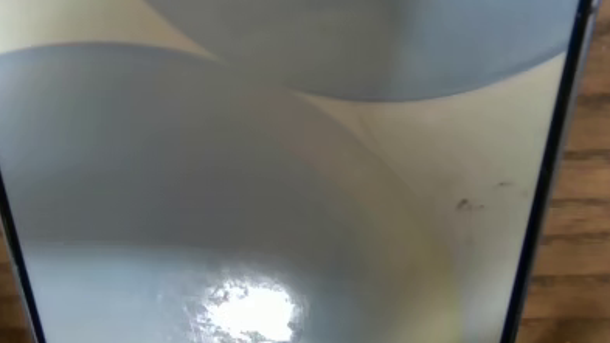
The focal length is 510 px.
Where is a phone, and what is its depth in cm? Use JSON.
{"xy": [270, 117], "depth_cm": 7.0}
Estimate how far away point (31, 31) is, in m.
0.066
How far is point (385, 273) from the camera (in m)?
0.081
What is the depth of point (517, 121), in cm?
7.1
